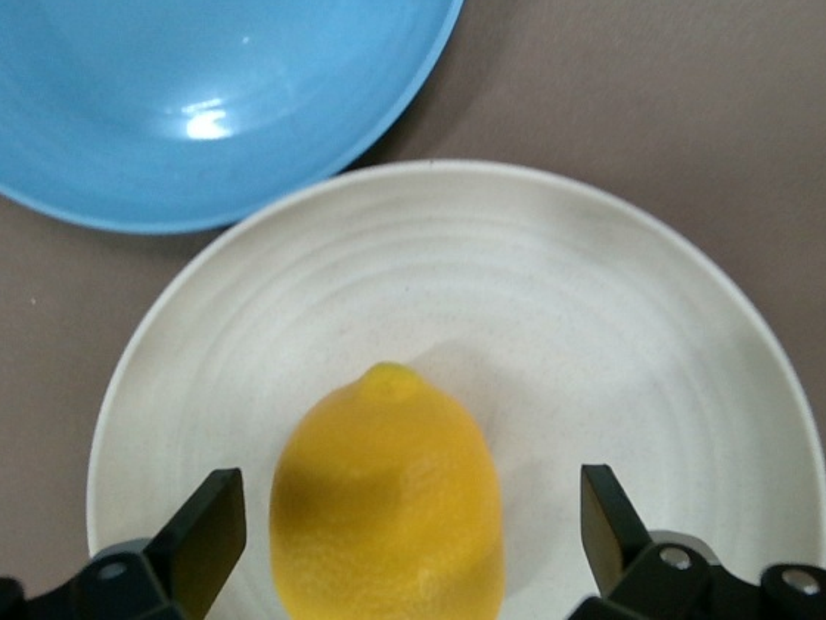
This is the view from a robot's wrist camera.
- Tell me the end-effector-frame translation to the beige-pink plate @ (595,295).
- right 5.4cm / up 5.0cm / forward 1.3cm
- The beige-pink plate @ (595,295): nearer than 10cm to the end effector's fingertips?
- yes
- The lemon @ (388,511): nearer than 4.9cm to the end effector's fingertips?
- yes
